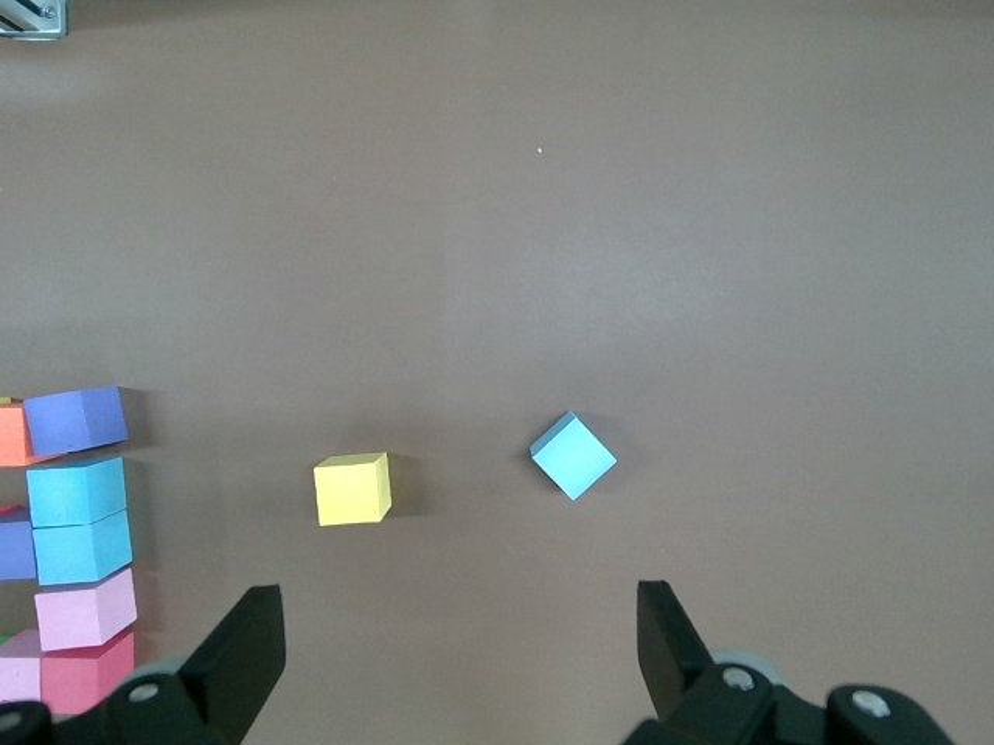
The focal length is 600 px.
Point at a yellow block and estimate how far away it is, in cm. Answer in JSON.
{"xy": [350, 481], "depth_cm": 59.8}
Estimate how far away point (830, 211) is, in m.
0.627
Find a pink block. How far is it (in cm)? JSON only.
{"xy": [84, 613], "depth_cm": 61.0}
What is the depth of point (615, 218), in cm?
63.3
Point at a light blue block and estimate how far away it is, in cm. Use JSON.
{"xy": [81, 492], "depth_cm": 60.6}
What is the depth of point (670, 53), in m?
0.621
